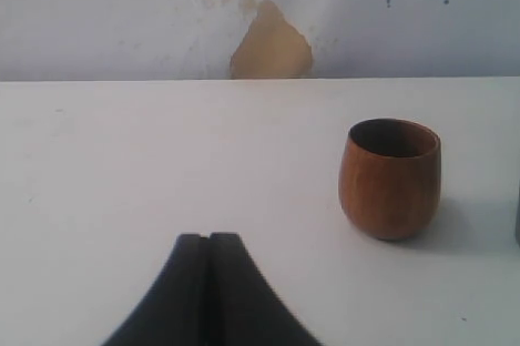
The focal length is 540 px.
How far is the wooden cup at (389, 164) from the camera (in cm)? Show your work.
True span ~ 9.3 cm
Edges: (389, 119), (389, 241)
Span in the image = 241 - 119 = 122 px
Depth = focal length * true span / span in the image = 540 * 9.3 / 122 = 41.2 cm
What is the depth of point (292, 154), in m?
0.533
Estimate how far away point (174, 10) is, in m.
0.681
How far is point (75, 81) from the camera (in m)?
0.737
